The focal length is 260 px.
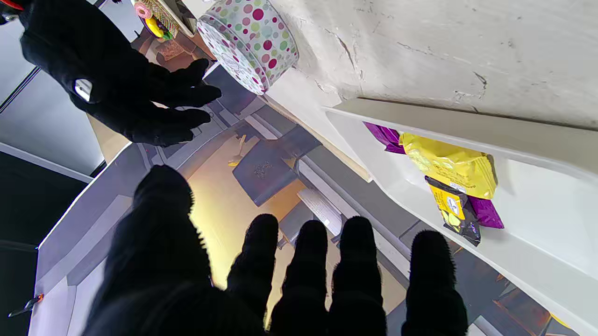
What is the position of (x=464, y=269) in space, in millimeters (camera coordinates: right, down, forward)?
(312, 170, 450)

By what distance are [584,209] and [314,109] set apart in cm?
45.0

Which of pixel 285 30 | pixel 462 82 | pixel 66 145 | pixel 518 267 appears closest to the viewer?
pixel 462 82

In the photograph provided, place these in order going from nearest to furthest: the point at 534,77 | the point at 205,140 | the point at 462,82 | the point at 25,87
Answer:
1. the point at 534,77
2. the point at 462,82
3. the point at 205,140
4. the point at 25,87

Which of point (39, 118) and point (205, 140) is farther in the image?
point (39, 118)

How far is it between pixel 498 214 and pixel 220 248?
59.6 centimetres

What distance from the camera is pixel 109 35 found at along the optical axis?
250 millimetres

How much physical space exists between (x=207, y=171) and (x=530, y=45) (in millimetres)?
809

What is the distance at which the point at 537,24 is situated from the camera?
115 mm

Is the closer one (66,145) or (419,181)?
(419,181)

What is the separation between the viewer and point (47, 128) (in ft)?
9.064

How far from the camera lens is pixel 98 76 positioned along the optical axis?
0.779 feet

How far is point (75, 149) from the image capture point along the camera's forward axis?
3.046m

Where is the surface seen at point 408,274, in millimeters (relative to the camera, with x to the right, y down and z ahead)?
(223, 189, 477)

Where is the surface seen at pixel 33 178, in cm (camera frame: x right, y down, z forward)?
(-279.8, 4.9, 274.3)

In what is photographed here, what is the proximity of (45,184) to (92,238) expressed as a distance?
9.090 ft

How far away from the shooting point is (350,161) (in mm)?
638

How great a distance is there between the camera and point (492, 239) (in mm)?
290

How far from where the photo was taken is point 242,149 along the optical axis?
2.653ft

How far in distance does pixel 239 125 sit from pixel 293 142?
0.236 metres

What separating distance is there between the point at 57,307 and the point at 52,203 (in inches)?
107.41

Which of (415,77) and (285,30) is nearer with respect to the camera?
(415,77)

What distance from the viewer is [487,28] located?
13.4 centimetres
